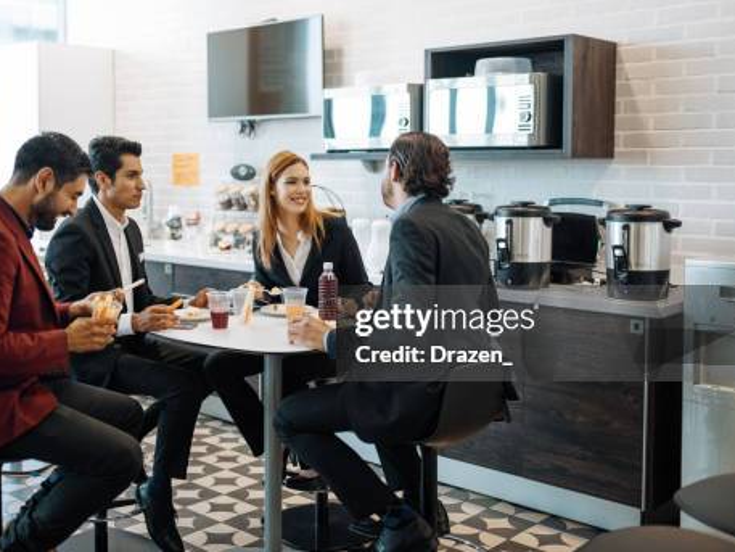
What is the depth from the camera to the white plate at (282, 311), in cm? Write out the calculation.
Edge pixels: (258, 309), (317, 311)
Physical span across the line of sight ≈ 21.4 cm
Apparent span = √((317 − 258)² + (311 − 309)²) = 59 px
Focal length ≈ 890 px
Distance from the camera = focal length × physical span / apparent span = 890 × 21.4 / 59 = 322.8 cm
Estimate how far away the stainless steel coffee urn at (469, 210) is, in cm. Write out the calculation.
Edge pixels: (449, 199), (484, 222)
Physical span across the line of sight ≈ 17.9 cm
Apparent span = √((484 − 449)² + (222 − 199)²) = 42 px
Distance from the camera = focal length × physical span / apparent span = 890 × 17.9 / 42 = 379.3 cm
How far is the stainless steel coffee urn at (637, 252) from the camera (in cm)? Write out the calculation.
Edge pixels: (642, 204), (642, 300)
Physical span across the line of sight ≈ 35.9 cm
Apparent span = 300 − 204 = 96 px
Distance from the camera = focal length × physical span / apparent span = 890 × 35.9 / 96 = 332.8 cm
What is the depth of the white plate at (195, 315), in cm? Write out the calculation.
Edge pixels: (176, 314), (209, 314)
Physical span across the line of sight ≈ 11.8 cm
Apparent span = 209 − 176 = 33 px
Distance from the camera = focal length × physical span / apparent span = 890 × 11.8 / 33 = 318.2 cm
